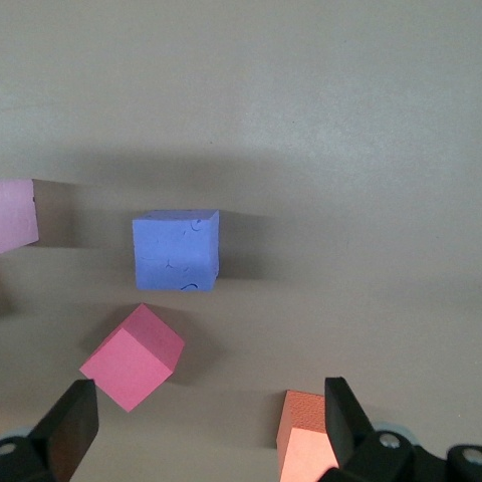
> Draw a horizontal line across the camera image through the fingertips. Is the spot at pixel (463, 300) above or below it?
above
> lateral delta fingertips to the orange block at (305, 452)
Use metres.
0.07 to the right
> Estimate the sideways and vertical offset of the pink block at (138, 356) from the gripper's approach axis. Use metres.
0.07 to the left and 0.06 down
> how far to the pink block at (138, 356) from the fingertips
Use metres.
0.19
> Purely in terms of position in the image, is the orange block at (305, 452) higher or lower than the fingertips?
lower
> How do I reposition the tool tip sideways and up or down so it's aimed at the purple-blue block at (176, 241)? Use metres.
0.04 to the left and 0.04 up
